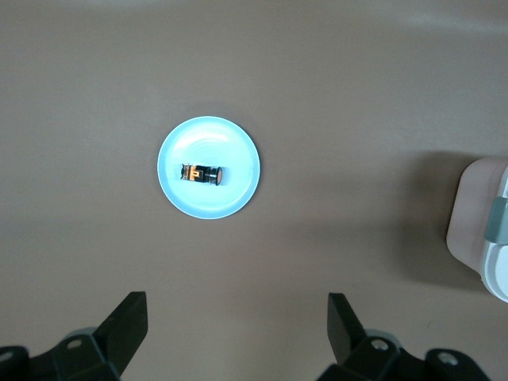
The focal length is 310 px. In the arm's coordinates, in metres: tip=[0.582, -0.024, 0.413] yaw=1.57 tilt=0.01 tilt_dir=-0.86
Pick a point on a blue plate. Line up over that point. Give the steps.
Blue plate: at (205, 140)
Going straight down, the gripper lands at: (252, 206)
Error right in the picture ≈ -0.085 m
Error up in the picture ≈ 0.123 m
Picture right, in the arm's axes = (cos(yaw), sin(yaw)) = (cos(1.57), sin(1.57)) = (0.001, 1.000)
Picture up, in the arm's axes = (-sin(yaw), cos(yaw)) = (-1.000, 0.001)
Move = error right × picture right + error up × picture up = -0.085 × (0.001, 1.000) + 0.123 × (-1.000, 0.001) = (-0.123, -0.085) m
Goal = tip + move = (0.582, -0.024) + (-0.123, -0.085) = (0.459, -0.109) m
Distance to move = √((-0.123)² + (-0.085)²) = 0.150 m
Already lined up (within 0.02 m)? 0.150 ≥ 0.02, so no
